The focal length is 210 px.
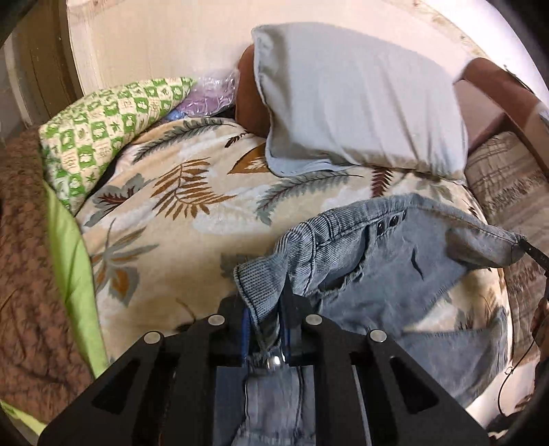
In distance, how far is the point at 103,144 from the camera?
295 mm

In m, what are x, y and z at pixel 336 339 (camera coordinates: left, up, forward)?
(-0.026, -0.041, 0.065)

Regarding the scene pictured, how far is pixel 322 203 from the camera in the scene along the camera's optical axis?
0.368m

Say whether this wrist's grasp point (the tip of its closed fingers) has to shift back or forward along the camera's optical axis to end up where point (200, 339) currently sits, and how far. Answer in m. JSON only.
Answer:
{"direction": "back", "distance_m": 0.064}

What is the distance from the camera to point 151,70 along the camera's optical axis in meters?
0.517

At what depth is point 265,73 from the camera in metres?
0.367

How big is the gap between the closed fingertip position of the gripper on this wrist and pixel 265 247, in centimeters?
18.0

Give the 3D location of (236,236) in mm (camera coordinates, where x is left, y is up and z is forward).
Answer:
(42, -17, 318)

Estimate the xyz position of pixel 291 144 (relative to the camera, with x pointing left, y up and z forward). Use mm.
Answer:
(-50, 151, 375)

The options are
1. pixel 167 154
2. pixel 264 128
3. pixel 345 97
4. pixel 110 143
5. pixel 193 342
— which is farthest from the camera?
pixel 264 128

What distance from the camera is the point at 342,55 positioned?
0.327 m

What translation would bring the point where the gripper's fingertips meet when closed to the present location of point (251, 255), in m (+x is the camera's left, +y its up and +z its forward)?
(0.018, -0.009, 0.170)

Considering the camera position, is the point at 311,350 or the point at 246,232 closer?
the point at 311,350

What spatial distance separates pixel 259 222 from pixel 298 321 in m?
0.262

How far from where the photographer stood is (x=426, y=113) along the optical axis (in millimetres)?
353

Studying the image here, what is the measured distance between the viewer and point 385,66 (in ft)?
1.076

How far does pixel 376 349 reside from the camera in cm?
5.6

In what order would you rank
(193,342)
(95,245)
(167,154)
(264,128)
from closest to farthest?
(193,342) < (95,245) < (167,154) < (264,128)

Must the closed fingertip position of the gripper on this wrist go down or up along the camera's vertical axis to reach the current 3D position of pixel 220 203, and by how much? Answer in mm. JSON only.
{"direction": "up", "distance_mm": 70}

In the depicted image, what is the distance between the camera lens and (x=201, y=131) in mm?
436

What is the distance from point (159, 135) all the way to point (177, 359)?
476 mm

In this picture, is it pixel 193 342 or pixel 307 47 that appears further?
pixel 307 47

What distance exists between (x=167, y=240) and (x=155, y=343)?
264mm

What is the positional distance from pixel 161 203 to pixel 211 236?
11.5 cm

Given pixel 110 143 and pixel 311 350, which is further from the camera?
pixel 110 143

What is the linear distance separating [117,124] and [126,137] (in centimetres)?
3.7

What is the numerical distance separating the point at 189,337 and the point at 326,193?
363 mm
